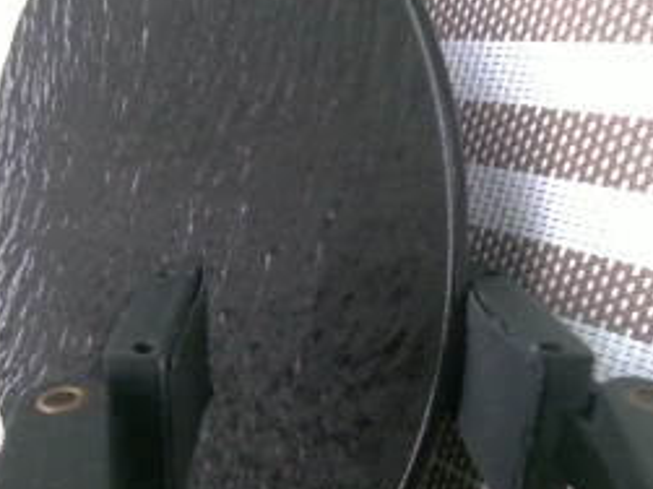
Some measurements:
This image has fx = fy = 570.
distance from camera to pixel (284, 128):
128 millimetres
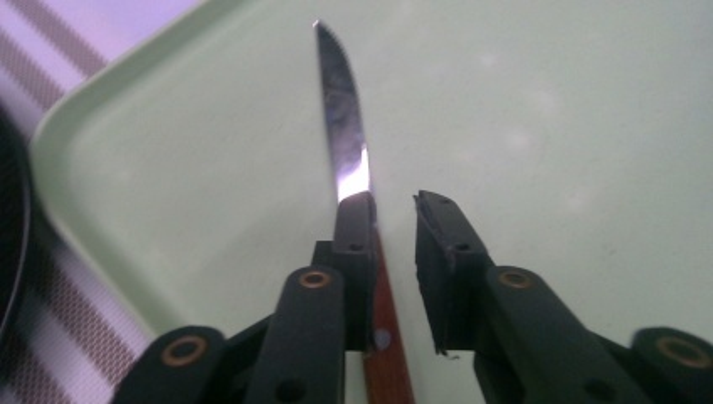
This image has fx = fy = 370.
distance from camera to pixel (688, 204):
150 millimetres
